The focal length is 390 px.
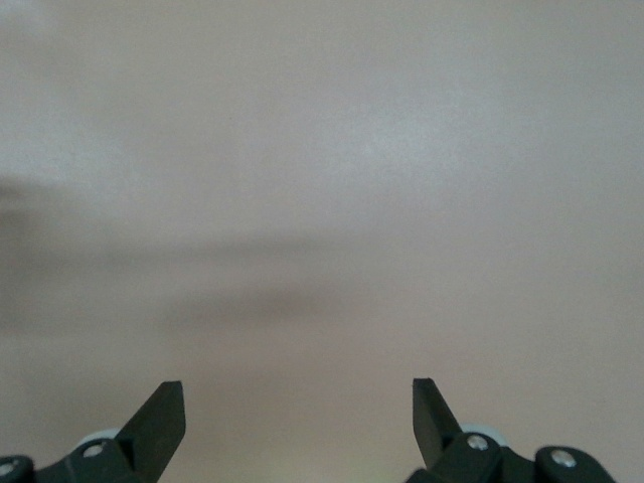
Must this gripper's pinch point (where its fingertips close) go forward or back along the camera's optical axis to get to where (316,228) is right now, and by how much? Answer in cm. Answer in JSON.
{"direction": "forward", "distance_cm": 44.3}

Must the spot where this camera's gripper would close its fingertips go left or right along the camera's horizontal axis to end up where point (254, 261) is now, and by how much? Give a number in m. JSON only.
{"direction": "left", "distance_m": 0.101}

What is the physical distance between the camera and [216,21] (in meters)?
0.563

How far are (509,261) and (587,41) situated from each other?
0.330m

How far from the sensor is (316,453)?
670 mm

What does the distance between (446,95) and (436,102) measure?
0.057ft

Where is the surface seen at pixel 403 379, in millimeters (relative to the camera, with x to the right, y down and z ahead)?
(129, 225, 640)

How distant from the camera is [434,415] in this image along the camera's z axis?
120 mm

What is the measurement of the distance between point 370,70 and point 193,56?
0.860 feet

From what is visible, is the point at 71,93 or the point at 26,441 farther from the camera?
the point at 26,441

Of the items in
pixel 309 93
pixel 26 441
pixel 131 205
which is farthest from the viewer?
pixel 26 441

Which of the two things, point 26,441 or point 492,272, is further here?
point 26,441

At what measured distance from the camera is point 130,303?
637 millimetres

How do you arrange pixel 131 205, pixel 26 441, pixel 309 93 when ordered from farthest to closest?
pixel 26 441, pixel 131 205, pixel 309 93

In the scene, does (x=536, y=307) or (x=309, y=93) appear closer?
(x=309, y=93)

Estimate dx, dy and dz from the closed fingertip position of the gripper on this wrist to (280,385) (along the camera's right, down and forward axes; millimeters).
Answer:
(-63, 179, 487)

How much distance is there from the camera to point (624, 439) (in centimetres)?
64.0

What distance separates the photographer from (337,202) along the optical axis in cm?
59.9

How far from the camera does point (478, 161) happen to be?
0.581 m

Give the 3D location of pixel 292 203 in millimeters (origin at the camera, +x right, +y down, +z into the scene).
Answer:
(-50, -61, 602)

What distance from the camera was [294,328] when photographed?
63.4 centimetres

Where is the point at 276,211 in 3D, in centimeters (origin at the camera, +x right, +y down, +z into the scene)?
(-7.5, -4.8, 60.5)

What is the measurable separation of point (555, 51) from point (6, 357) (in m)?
0.997

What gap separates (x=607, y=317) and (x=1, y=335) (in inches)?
39.19

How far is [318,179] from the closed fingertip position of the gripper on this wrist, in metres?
0.458

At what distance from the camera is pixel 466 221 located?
0.596m

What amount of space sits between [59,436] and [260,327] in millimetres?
411
